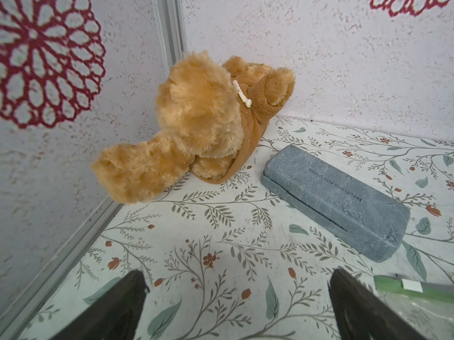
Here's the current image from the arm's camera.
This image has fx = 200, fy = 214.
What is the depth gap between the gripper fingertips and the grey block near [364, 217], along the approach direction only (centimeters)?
The grey block near [364, 217] is 10.0 centimeters ahead.

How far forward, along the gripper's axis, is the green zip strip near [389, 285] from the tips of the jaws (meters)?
Roughly 0.060 meters.

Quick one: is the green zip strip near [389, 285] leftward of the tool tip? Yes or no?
no

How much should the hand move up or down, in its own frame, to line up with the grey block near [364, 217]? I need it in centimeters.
It's 4.9 centimeters down in the gripper's frame.

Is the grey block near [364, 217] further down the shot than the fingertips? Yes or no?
No.

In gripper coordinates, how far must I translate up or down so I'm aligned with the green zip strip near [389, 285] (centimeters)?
You'd move 9.3 centimeters down.

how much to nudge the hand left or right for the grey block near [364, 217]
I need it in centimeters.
12.6 centimeters right, approximately.

